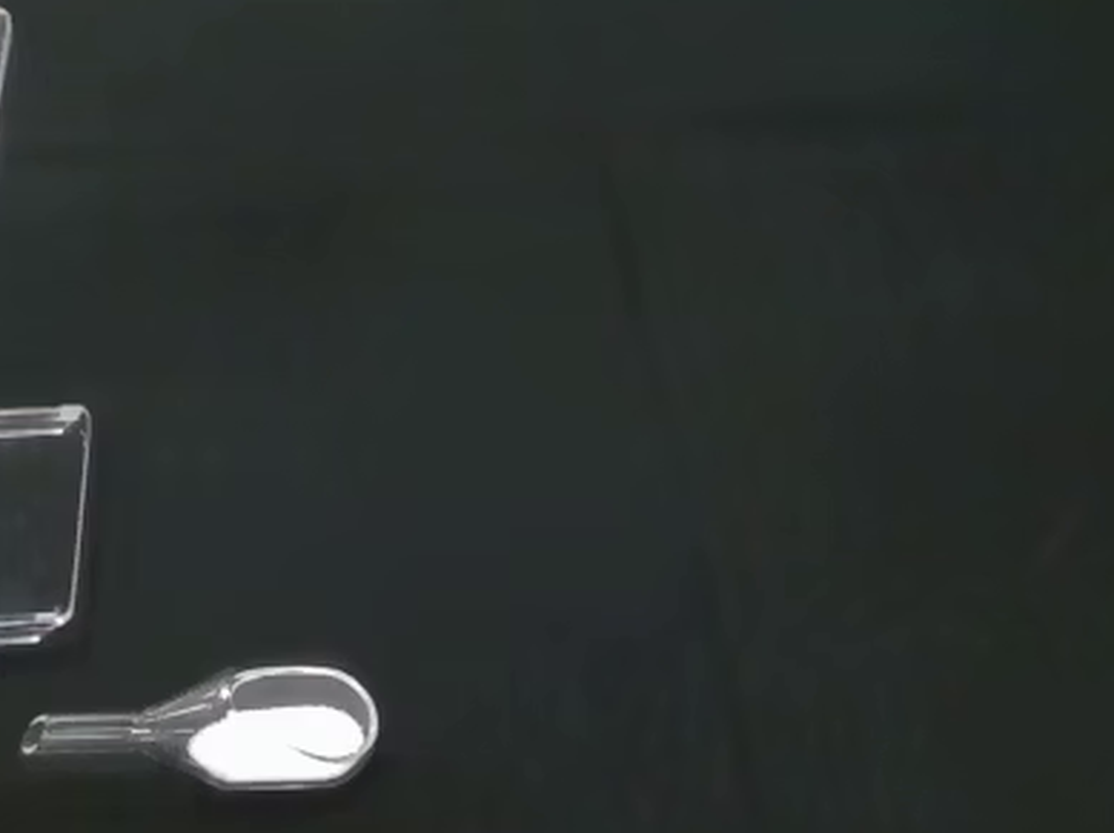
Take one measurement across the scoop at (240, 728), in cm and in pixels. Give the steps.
Physical size ≈ 10.7 cm
Edge pixels: (30, 728), (376, 728)
Size in the image = 376 − 30 = 346 px
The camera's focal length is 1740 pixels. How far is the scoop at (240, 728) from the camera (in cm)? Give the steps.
Depth = focal length × physical size ÷ size in the image = 1740 × 10.7 ÷ 346 = 53.8 cm
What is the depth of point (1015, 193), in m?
0.740
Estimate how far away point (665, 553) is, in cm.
59.5
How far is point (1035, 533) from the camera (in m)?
0.604
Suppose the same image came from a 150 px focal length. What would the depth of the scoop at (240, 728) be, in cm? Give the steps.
Depth = focal length × physical size ÷ size in the image = 150 × 10.7 ÷ 346 = 4.6 cm
